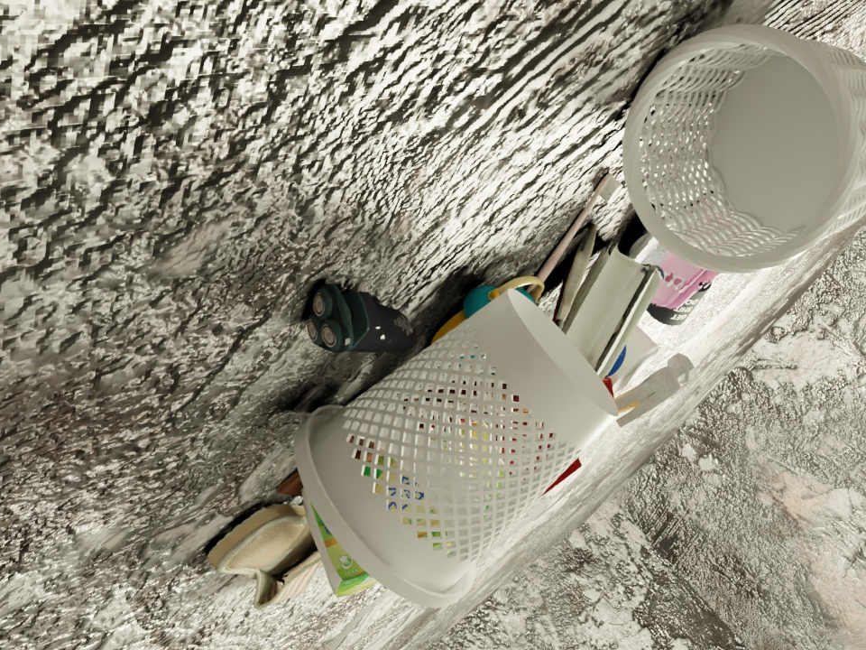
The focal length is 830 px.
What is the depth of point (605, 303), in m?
0.886
